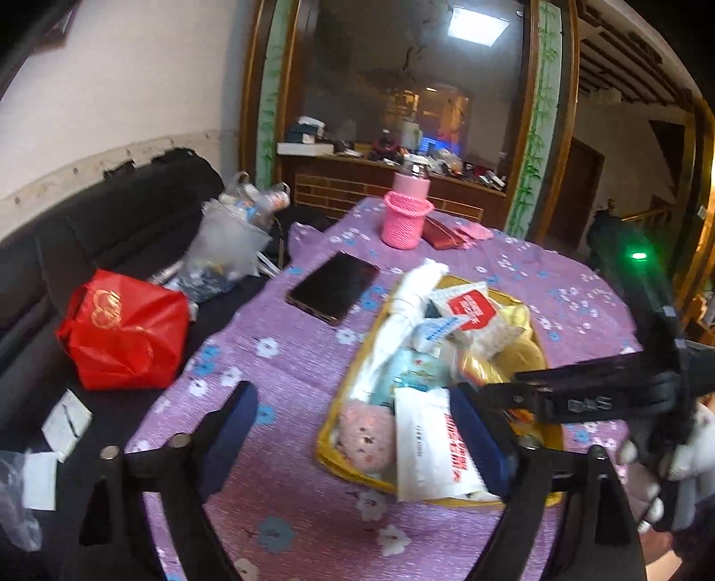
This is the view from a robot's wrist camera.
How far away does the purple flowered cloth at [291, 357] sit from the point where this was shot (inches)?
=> It's 10.4 in away.
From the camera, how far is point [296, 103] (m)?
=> 1.170 m.
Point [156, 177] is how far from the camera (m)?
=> I'd estimate 0.813 m.
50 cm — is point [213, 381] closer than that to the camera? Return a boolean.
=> true
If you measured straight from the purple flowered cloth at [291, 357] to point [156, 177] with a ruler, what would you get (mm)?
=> Around 1091 mm.
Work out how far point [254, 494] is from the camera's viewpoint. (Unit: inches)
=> 5.9 in.
